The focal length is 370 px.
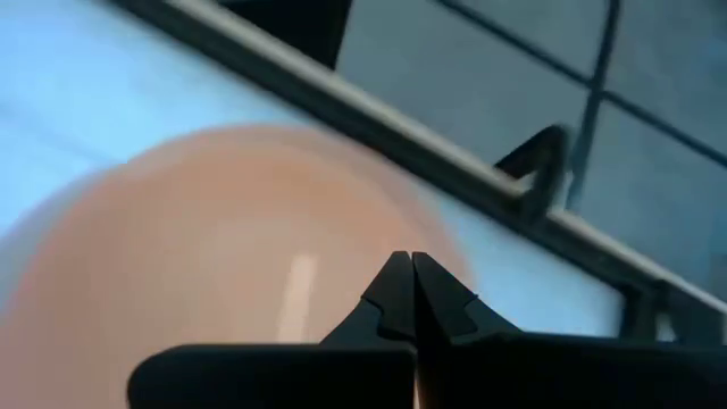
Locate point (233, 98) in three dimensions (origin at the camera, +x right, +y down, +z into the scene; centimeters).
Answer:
(-9.6, -7.8, 26.7)

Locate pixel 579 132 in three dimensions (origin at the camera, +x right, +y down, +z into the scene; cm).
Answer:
(87.7, -30.0, 149.0)

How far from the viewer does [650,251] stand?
53.64 inches

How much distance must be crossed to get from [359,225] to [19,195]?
0.676 feet

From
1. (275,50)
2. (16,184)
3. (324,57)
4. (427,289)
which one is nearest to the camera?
(427,289)

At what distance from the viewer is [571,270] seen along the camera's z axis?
0.919 feet

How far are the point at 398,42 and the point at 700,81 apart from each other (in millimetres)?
1581

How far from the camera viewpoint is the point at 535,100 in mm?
1490

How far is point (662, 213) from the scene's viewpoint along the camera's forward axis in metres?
1.442

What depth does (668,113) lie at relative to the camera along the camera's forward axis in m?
1.663

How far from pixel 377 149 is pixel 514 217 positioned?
11.3cm

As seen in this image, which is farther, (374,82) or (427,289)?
(374,82)

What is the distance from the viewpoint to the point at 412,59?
1.406 m

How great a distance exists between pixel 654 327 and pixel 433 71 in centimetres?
130.1

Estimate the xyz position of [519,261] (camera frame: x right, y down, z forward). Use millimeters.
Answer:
(115, 42, 273)

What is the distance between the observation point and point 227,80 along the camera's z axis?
0.888ft

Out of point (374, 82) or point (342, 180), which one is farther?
point (374, 82)

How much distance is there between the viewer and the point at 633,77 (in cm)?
169.9

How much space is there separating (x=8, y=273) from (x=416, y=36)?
149.2 cm

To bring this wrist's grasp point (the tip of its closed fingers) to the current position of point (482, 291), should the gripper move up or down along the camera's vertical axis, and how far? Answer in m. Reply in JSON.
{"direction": "down", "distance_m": 0.042}

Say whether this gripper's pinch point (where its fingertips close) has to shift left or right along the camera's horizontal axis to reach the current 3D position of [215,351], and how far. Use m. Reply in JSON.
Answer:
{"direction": "left", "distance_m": 0.025}

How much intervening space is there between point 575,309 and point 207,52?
13.03 inches

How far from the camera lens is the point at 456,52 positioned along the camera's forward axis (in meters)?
1.472

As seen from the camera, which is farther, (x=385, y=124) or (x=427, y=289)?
(x=385, y=124)

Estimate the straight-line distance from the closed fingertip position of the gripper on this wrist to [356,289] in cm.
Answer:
15.0

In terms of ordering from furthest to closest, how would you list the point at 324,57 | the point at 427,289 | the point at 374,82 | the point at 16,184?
the point at 374,82 → the point at 324,57 → the point at 16,184 → the point at 427,289

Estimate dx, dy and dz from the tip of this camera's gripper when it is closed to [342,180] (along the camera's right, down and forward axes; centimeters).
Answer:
(-2.7, -3.7, 15.5)
